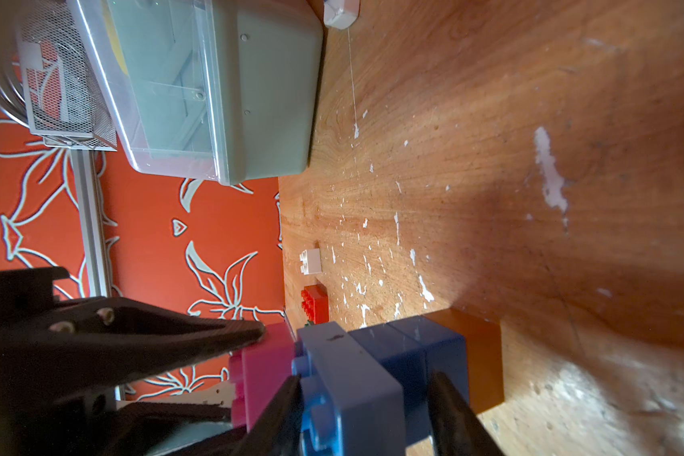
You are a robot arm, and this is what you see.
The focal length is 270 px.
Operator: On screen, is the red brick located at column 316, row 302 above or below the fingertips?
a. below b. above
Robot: b
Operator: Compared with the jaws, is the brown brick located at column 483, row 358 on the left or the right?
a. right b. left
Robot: a
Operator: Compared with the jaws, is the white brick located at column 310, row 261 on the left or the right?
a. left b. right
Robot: a
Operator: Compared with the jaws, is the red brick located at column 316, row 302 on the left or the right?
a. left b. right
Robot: a
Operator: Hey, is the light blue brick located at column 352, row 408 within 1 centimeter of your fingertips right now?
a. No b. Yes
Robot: a
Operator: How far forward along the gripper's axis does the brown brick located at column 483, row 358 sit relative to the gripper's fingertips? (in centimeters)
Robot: 1.6 centimeters
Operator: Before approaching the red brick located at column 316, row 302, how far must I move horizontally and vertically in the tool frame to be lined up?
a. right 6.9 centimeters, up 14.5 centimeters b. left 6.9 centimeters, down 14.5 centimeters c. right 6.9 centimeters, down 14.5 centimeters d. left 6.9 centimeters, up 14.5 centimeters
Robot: b
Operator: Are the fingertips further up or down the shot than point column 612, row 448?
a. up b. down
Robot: a
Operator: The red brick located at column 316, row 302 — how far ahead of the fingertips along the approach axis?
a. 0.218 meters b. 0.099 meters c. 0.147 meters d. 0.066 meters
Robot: a
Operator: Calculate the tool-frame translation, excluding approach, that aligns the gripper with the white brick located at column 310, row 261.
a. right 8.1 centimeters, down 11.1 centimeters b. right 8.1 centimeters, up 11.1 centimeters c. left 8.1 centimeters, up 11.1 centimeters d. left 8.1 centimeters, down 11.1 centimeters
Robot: d
